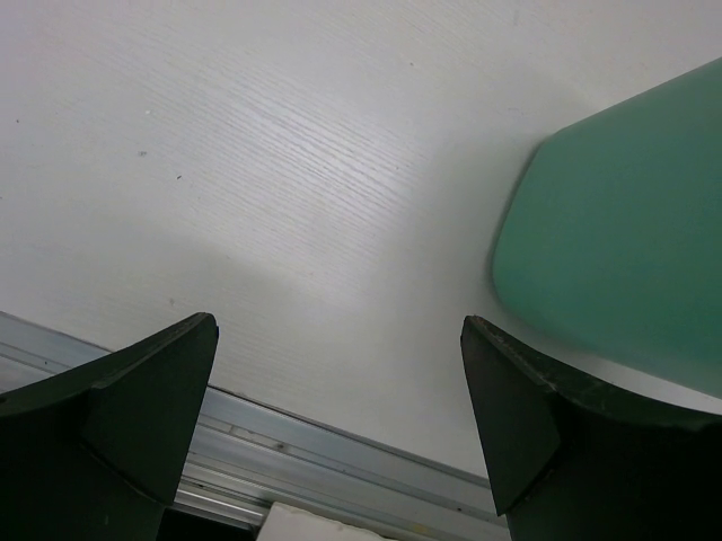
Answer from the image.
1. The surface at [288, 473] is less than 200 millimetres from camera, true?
No
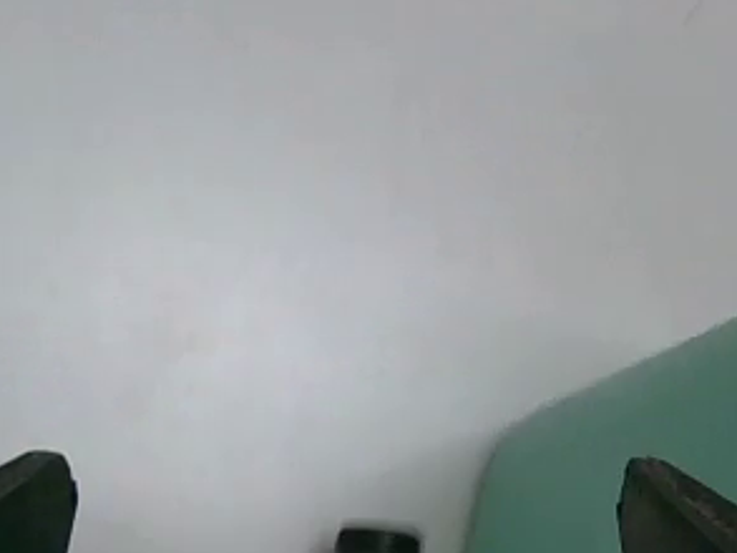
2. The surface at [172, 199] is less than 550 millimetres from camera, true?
Yes
